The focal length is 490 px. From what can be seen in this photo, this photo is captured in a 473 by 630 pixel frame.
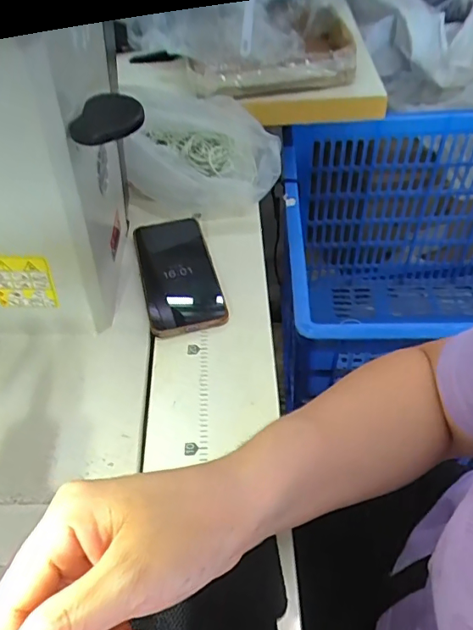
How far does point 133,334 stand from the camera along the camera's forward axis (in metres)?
0.46

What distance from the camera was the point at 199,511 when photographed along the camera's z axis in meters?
0.20

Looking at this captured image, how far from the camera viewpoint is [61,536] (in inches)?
7.53

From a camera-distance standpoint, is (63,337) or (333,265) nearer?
(63,337)

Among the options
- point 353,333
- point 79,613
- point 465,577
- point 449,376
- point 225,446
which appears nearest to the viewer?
point 79,613

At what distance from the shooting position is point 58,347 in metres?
0.45

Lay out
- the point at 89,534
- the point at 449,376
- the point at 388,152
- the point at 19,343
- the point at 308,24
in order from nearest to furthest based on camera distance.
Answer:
the point at 89,534 < the point at 449,376 < the point at 19,343 < the point at 308,24 < the point at 388,152

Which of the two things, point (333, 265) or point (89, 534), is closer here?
point (89, 534)

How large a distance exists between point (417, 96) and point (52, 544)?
3.771 ft

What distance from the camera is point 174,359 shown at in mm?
448

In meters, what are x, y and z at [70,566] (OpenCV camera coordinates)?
(-0.066, 0.100, 0.193)

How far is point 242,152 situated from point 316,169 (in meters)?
0.29

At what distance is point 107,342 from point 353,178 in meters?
0.61

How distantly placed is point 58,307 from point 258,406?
195 mm

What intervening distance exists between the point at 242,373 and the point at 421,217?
26.51 inches

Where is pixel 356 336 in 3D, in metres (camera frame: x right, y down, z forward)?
(0.128, 0.023, 0.519)

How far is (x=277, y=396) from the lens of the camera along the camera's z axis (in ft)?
1.39

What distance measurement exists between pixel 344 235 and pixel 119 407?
0.69 meters

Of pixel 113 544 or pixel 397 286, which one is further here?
pixel 397 286

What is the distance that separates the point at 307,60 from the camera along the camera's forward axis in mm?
629

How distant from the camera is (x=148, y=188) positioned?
0.56 metres

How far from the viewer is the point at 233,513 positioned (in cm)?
20.5

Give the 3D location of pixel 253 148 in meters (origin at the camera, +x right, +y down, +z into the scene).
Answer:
(0.021, -0.204, 0.599)
